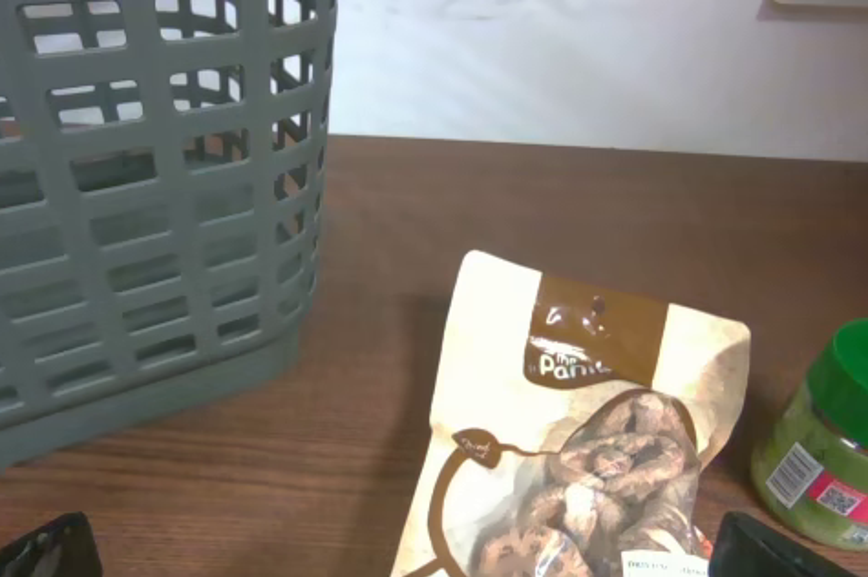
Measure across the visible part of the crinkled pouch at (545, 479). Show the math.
Actual size ≈ 10.9 cm
Edge pixels: (428, 453), (690, 512)
Size in the image = sqrt((690 - 428)^2 + (512 - 453)^2) = 269 px
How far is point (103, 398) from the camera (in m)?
0.272
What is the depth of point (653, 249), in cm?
45.7
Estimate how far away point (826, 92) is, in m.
0.572
